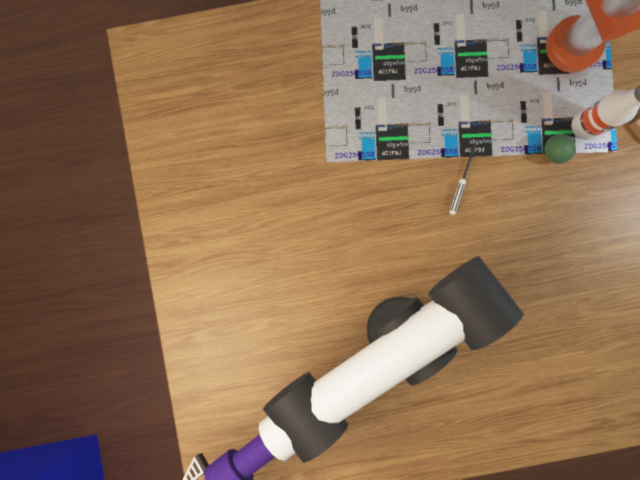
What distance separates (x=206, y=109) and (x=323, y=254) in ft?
1.23

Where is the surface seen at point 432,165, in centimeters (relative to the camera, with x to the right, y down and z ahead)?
(22.4, -14.8, 120.3)

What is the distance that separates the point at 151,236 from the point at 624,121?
904 mm

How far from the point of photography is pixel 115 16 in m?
2.01

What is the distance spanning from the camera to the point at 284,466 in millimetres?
1174

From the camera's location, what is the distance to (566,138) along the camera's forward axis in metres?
1.15

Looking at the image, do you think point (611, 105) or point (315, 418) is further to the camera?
point (611, 105)

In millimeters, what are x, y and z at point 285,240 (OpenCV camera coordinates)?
(-68, 1, 1198)

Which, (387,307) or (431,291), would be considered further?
(387,307)

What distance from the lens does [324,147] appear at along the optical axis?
1.21 metres

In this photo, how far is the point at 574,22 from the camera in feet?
3.87

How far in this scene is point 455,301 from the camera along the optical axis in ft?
2.92

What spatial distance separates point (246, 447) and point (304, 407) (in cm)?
13.9

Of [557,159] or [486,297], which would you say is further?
[557,159]

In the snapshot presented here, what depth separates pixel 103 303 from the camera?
6.415 feet

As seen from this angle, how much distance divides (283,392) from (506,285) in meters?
0.49

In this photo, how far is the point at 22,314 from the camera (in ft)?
6.42
